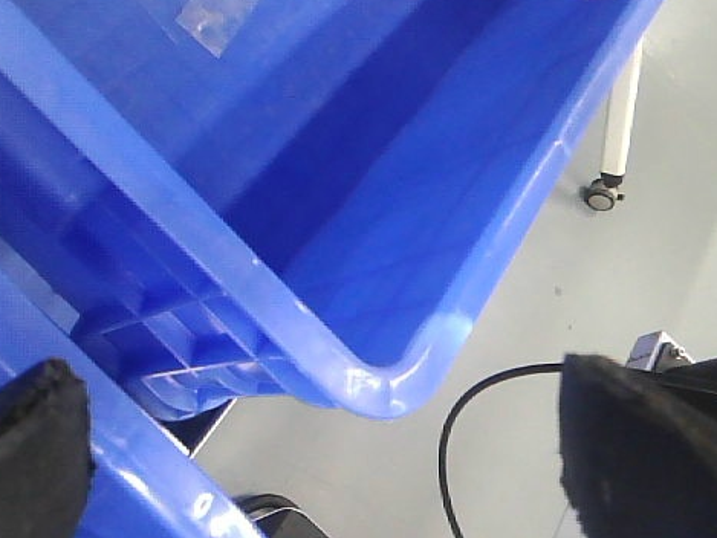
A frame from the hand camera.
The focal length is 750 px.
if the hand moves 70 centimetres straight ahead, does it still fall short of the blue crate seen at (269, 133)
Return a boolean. false
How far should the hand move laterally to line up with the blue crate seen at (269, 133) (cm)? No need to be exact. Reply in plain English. The TCP must translate sideways to align with the blue crate seen at (269, 133), by 2 centimetres to the left.
